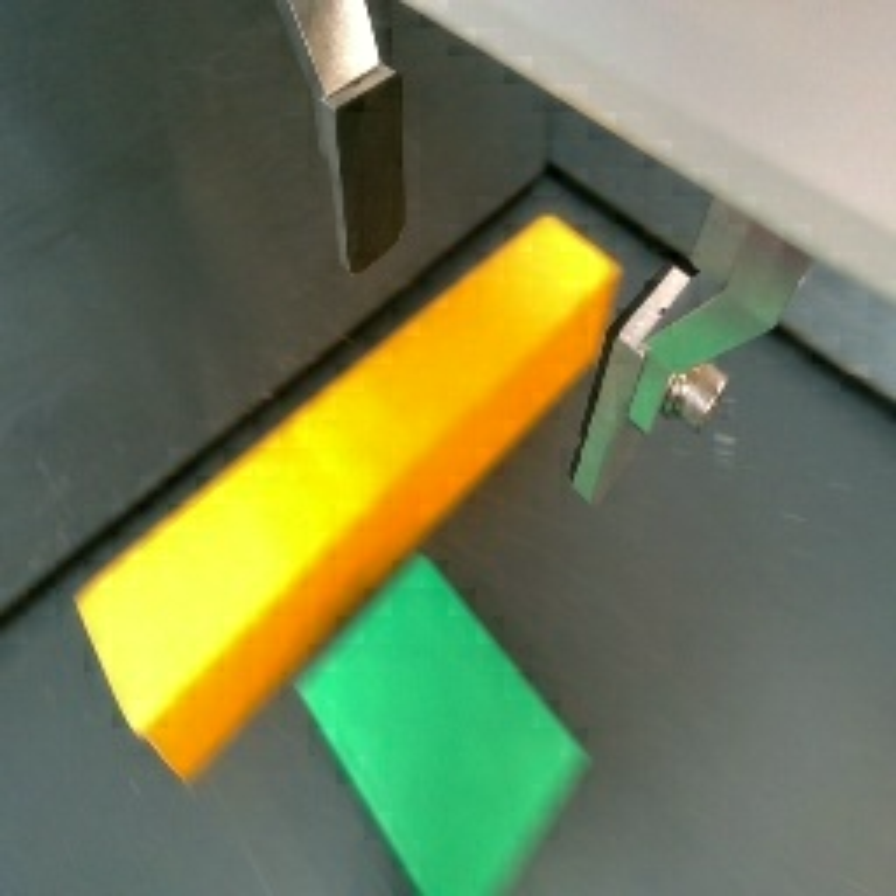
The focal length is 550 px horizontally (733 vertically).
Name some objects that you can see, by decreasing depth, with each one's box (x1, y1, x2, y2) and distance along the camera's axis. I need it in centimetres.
yellow rectangular block: [77, 217, 620, 777], 14.6 cm
green rectangular block: [298, 556, 588, 896], 13.6 cm

